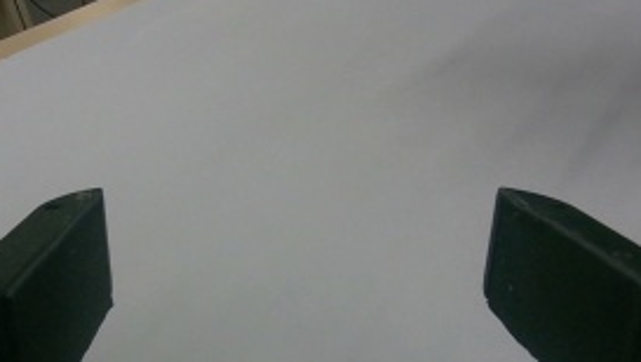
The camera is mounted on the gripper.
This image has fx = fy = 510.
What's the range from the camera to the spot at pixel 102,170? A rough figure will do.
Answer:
I'd say 30 centimeters.
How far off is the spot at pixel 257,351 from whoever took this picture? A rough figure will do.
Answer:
Approximately 21 centimeters.
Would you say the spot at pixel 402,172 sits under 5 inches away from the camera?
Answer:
No.
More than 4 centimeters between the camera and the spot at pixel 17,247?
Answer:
Yes.
